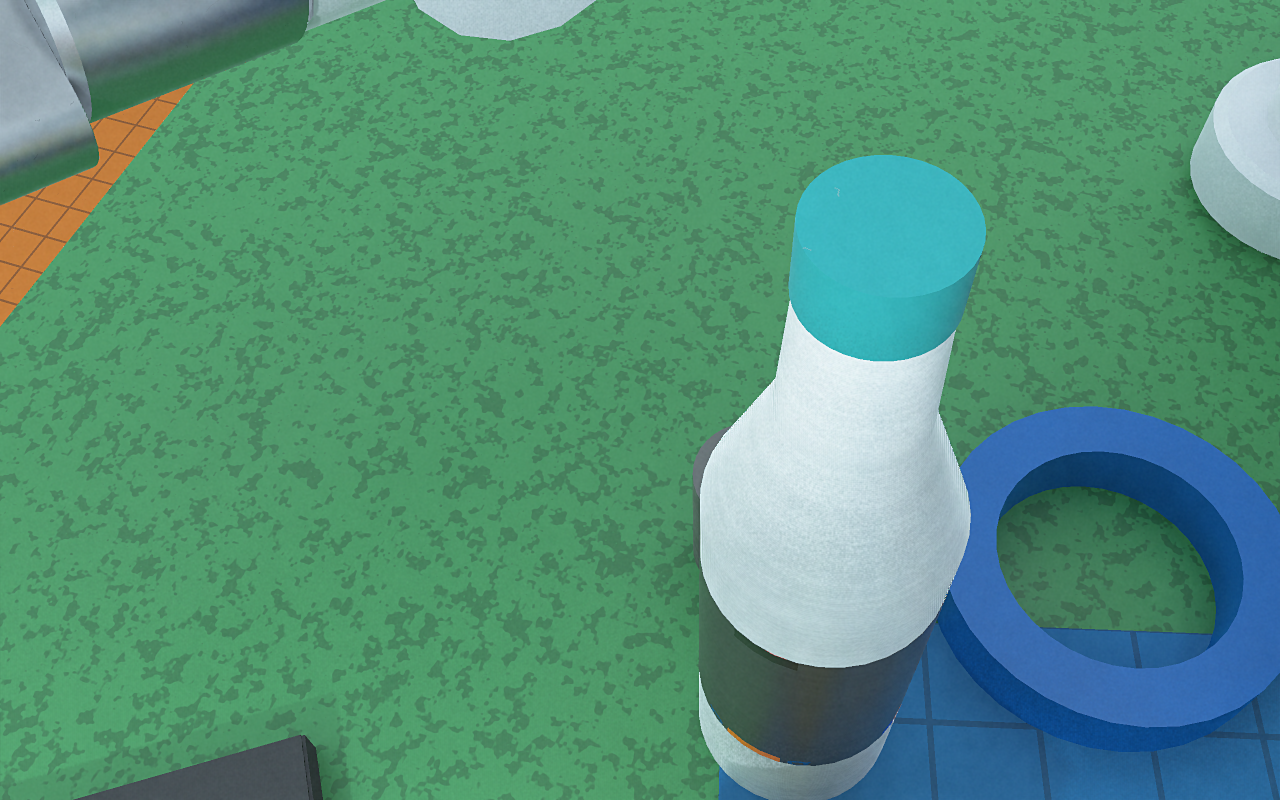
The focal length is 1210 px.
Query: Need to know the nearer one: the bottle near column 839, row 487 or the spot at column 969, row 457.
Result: the bottle near column 839, row 487
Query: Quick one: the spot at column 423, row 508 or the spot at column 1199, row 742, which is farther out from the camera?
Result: the spot at column 423, row 508
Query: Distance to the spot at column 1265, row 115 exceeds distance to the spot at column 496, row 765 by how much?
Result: 9.3 centimeters
